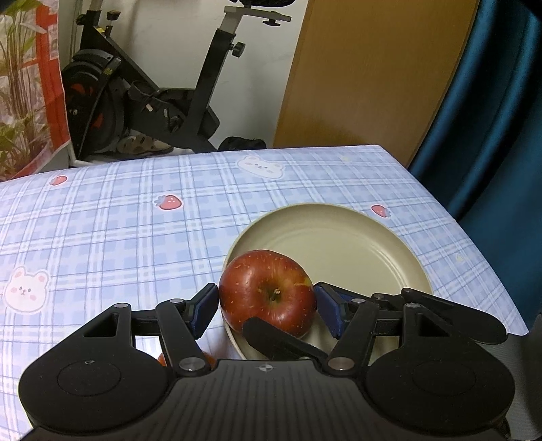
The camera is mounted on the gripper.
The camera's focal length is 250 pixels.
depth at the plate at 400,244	244 mm
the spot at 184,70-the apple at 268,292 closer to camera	the apple at 268,292
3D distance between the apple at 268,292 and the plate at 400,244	174 mm
